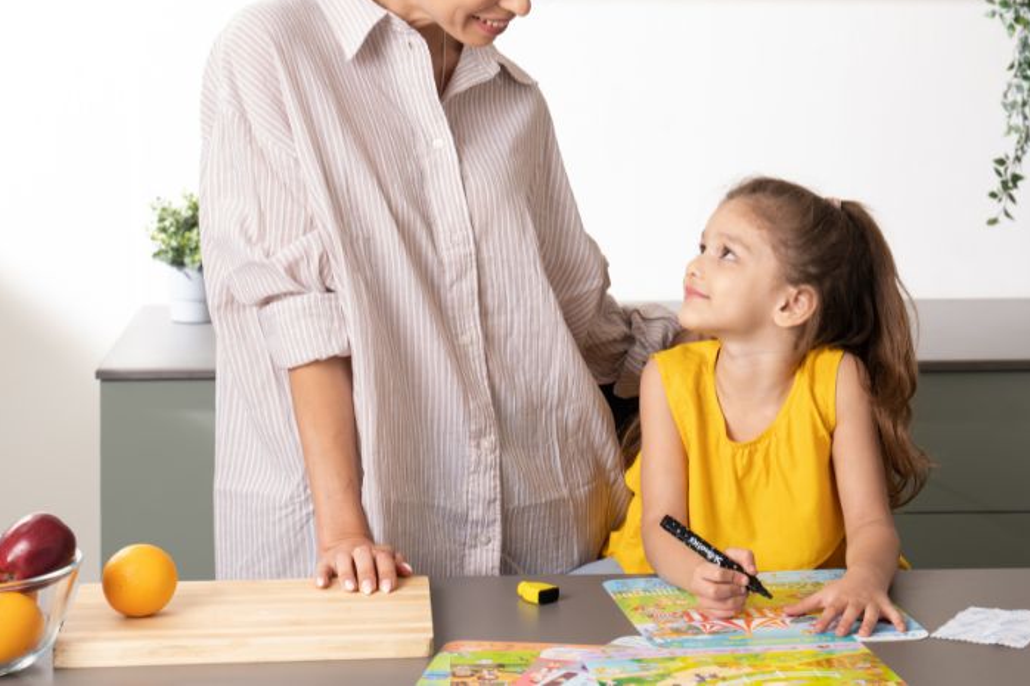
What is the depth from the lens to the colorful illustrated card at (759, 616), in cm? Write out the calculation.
Edge pixels: (629, 623), (908, 616)
Real size parallel to the image plane: about 24.7 cm
Apparent size = sqrt((908 - 629)^2 + (623 - 616)^2) = 279 px
Focal length: about 1700 px
Distance from the camera = focal length * real size / apparent size = 1700 * 24.7 / 279 = 150.5 cm
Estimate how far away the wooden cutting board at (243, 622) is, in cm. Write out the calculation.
Edge pixels: (59, 629), (434, 620)
Real size parallel to the image plane: about 31.2 cm
Apparent size = sqrt((434 - 59)^2 + (629 - 620)^2) = 375 px
Distance from the camera = focal length * real size / apparent size = 1700 * 31.2 / 375 = 141.4 cm
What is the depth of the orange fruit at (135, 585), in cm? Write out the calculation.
Edge pixels: (101, 580), (178, 580)
Real size parallel to the image plane: about 6.5 cm
Apparent size = 178 - 101 = 77 px
Distance from the camera = focal length * real size / apparent size = 1700 * 6.5 / 77 = 143.5 cm
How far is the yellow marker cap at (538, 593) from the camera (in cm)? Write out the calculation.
Edge pixels: (516, 590), (560, 594)
Real size parallel to the image plane: about 4.0 cm
Apparent size = sqrt((560 - 516)^2 + (594 - 590)^2) = 44 px
Distance from the camera = focal length * real size / apparent size = 1700 * 4.0 / 44 = 154.5 cm
